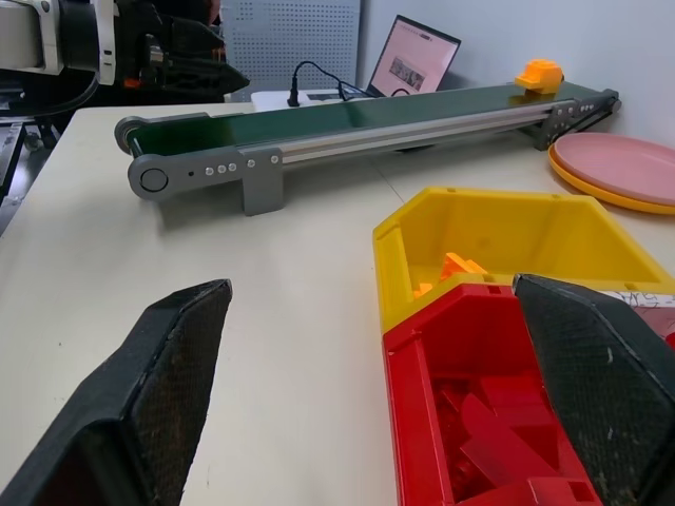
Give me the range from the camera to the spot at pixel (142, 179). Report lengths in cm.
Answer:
About 34.9 cm
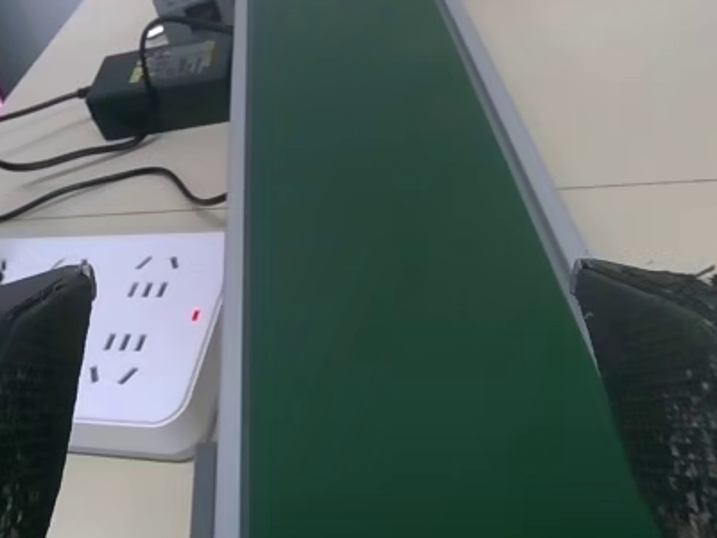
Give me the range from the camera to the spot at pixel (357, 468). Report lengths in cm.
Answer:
About 15.1 cm
